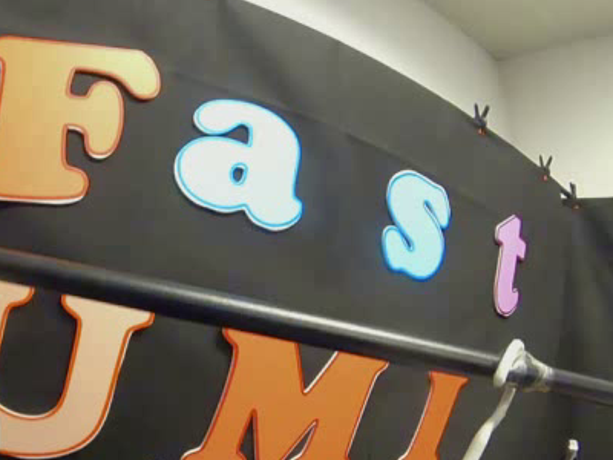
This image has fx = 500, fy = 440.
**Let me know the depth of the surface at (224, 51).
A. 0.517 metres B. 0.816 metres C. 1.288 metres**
B. 0.816 metres

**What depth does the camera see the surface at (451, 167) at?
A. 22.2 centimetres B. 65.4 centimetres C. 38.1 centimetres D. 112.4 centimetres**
D. 112.4 centimetres

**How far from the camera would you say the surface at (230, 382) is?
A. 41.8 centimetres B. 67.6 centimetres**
B. 67.6 centimetres

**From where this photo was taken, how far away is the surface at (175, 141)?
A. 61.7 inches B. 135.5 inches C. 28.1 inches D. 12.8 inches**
C. 28.1 inches

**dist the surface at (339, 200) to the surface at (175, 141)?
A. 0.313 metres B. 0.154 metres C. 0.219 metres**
A. 0.313 metres

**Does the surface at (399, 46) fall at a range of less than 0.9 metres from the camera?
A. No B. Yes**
A. No

